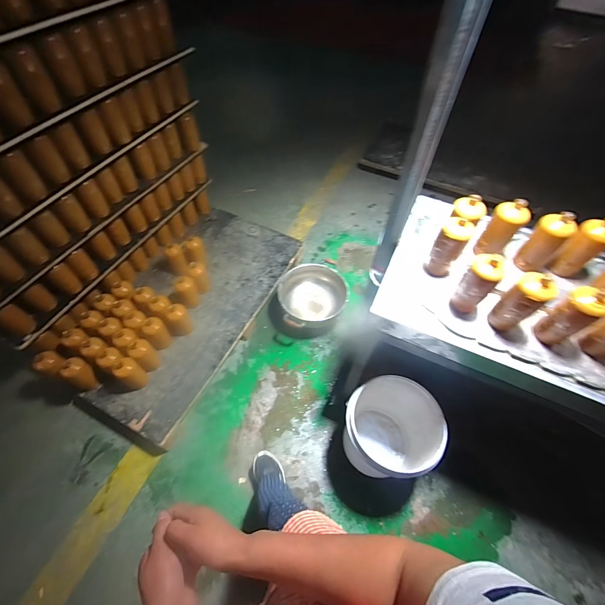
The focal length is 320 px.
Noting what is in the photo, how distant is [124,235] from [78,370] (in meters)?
0.61

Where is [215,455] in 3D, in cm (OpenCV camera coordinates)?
(-34.6, 61.3, 126.5)

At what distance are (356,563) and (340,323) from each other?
1.26m

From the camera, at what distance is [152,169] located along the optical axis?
1.42 metres

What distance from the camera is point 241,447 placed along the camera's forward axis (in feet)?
4.23

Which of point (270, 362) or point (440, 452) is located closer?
point (440, 452)

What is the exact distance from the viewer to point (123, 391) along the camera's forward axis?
130.8 cm

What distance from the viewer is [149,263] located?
1.65 meters

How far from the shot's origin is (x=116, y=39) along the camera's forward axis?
3.469 feet

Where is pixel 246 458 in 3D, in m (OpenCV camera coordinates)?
(-0.225, 0.623, 1.267)

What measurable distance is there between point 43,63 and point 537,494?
94.78 inches

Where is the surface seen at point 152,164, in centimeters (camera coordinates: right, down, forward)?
(-66.7, -61.1, 140.3)

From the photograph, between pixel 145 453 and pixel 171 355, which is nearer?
pixel 145 453

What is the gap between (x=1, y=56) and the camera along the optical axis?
835 mm

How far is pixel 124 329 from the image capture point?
1.29 meters

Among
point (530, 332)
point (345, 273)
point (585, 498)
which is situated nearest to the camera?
point (530, 332)

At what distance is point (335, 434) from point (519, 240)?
38.65 inches

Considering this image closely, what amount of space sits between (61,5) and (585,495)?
7.844 feet

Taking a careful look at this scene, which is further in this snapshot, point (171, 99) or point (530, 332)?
point (171, 99)

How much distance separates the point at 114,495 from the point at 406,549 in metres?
1.26

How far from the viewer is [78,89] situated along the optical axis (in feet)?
3.35

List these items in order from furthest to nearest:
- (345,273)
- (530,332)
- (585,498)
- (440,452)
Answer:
(345,273) → (585,498) → (440,452) → (530,332)

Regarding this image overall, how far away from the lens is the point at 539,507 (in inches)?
55.37
